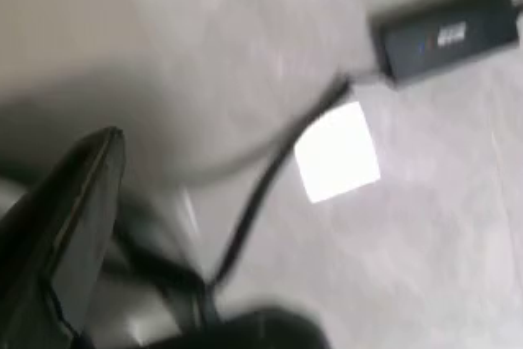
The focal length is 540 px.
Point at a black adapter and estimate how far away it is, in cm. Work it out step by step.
Location: (441, 35)
Edges: (380, 55), (516, 7)
Size in pixels = √((516 − 380)² + (55 − 7)²) = 144 px
Actual size ≈ 20.8 cm
Depth = focal length × actual size ÷ size in pixels = 540 × 20.8 ÷ 144 = 78.0 cm
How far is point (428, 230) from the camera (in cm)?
88.2
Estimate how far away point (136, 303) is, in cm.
63.8
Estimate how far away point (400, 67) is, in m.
0.767
